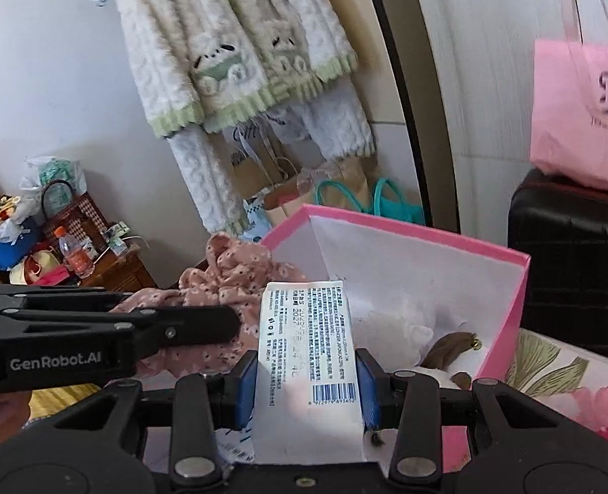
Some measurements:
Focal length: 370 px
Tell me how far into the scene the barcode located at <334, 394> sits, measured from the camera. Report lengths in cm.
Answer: 11.9 cm
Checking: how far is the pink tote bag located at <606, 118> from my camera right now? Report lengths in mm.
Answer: 475 mm
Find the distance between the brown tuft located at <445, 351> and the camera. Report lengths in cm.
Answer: 28.1 cm
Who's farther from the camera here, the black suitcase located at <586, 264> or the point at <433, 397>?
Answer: the black suitcase located at <586, 264>
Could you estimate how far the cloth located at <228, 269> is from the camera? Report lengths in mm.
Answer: 192 mm
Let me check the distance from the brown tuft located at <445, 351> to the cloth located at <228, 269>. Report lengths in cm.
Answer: 19.2 cm
